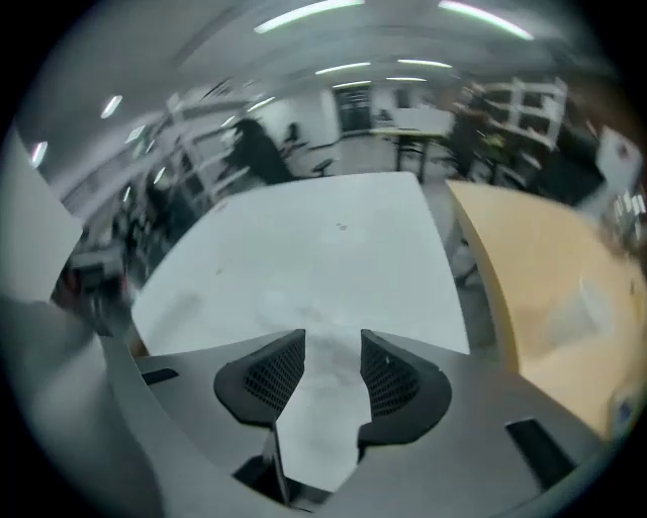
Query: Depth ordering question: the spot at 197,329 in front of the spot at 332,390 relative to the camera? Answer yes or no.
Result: no
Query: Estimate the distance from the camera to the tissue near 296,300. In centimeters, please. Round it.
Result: From the viewpoint of this photo, the tissue near 296,300 is 18 cm away.
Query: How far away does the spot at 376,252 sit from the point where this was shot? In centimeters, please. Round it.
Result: The depth of the spot at 376,252 is 21 cm.
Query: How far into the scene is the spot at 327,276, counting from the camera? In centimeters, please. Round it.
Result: The estimated depth of the spot at 327,276 from the camera is 20 cm.
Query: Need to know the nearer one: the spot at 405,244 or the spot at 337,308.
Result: Weighing the spot at 405,244 against the spot at 337,308 for camera distance, the nearer is the spot at 337,308.
